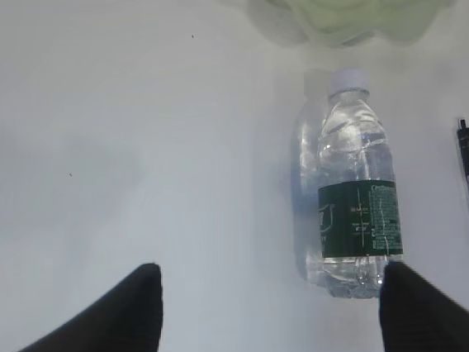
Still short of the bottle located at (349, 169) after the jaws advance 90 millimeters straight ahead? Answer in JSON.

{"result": true}

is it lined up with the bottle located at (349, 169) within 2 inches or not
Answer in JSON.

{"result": false}

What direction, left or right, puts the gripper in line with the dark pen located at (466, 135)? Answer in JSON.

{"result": "right"}

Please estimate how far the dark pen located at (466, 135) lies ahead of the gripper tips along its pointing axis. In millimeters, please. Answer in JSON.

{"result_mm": 256}

